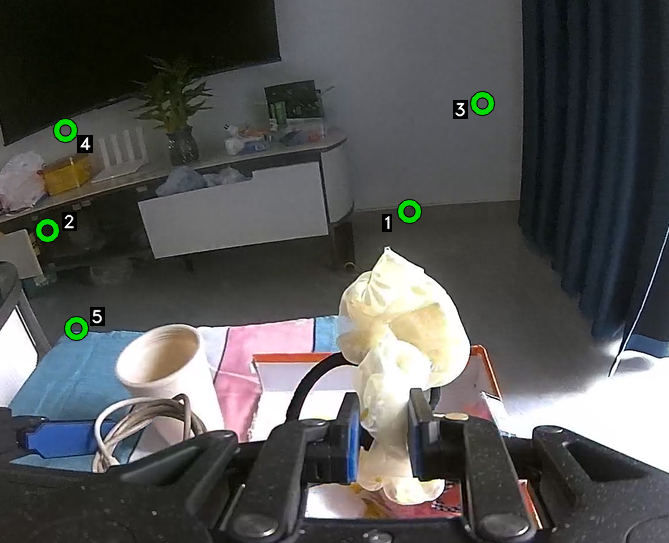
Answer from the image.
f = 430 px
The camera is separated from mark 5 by 137 centimetres.
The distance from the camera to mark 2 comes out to 140 centimetres.
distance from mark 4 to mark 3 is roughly 169 centimetres
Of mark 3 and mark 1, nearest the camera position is mark 3.
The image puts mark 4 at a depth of 150 centimetres.
